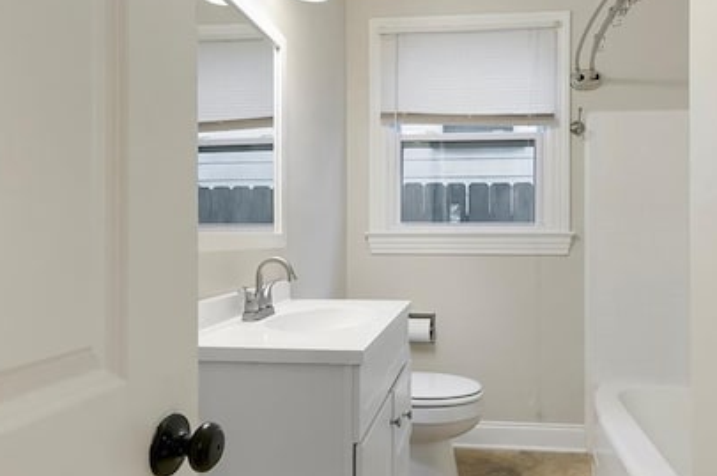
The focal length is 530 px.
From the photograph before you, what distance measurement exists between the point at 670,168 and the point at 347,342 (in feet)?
6.55

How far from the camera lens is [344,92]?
268cm

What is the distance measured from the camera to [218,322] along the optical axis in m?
1.50

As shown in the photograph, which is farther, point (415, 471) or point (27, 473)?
point (415, 471)

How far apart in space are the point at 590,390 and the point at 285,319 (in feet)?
5.37

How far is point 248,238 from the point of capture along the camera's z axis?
1.69 meters

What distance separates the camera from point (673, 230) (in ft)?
7.65

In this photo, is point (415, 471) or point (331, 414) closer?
point (331, 414)

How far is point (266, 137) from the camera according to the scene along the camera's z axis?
177 centimetres

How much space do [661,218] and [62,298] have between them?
2543 millimetres

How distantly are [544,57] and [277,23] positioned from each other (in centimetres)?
136

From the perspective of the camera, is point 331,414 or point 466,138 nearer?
point 331,414

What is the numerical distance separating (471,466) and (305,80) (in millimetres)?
1842

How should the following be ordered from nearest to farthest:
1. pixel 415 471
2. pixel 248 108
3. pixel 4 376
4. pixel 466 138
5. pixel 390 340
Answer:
pixel 4 376
pixel 390 340
pixel 248 108
pixel 415 471
pixel 466 138

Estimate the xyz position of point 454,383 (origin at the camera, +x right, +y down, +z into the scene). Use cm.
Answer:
(39, 59, 209)

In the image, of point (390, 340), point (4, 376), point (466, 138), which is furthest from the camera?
point (466, 138)

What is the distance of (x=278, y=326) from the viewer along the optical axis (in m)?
1.55

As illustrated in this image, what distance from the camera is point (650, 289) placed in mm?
2361

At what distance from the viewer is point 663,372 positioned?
2338 millimetres

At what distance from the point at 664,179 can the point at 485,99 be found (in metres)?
0.94

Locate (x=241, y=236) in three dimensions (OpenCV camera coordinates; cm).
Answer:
(-34, -1, 165)

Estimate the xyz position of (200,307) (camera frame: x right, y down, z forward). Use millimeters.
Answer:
(-394, 177, 1419)

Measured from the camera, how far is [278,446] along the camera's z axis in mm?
1110
